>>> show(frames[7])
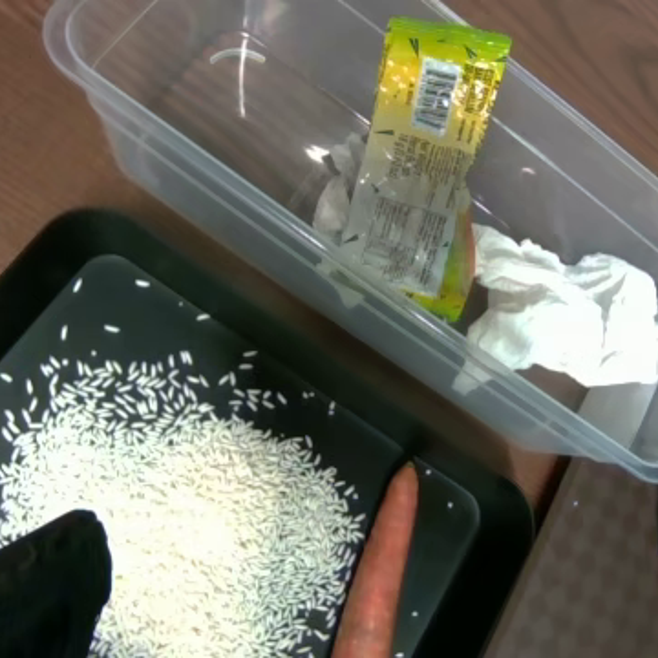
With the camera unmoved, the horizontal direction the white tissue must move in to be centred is left.
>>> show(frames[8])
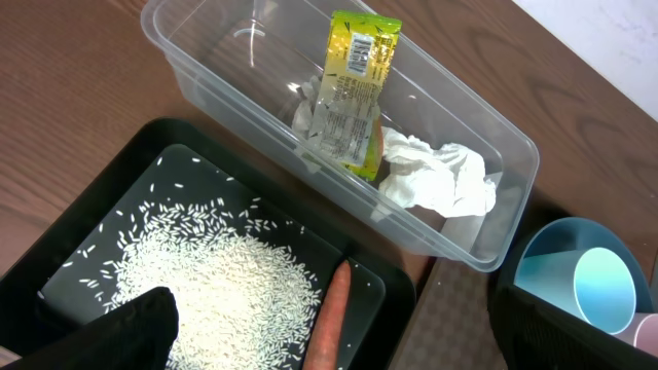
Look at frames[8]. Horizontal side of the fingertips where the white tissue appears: right
